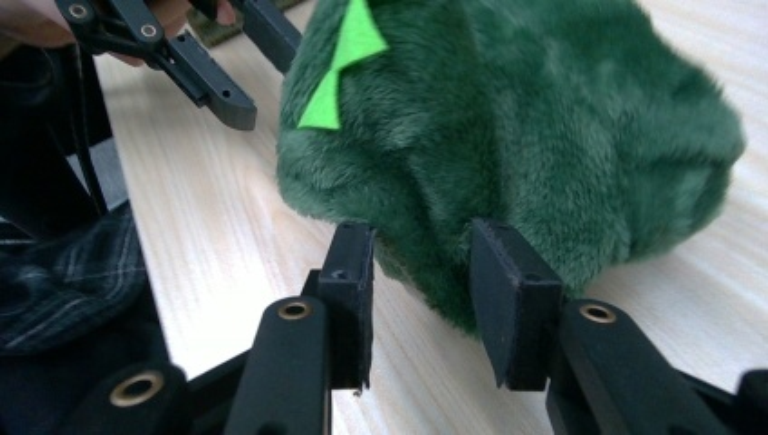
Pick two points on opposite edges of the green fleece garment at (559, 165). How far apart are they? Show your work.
True size: about 13.4 cm
Opposite edges: (278, 165), (730, 165)
Size in the image = 730 - 278 = 452 px
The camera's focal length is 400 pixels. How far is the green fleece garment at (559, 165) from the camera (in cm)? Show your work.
Depth = focal length * true size / size in the image = 400 * 13.4 / 452 = 11.9 cm
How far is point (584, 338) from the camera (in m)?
0.062
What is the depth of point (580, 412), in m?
0.066
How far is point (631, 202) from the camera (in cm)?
12.3
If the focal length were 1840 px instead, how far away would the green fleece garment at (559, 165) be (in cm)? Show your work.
Depth = focal length * true size / size in the image = 1840 * 13.4 / 452 = 54.5 cm
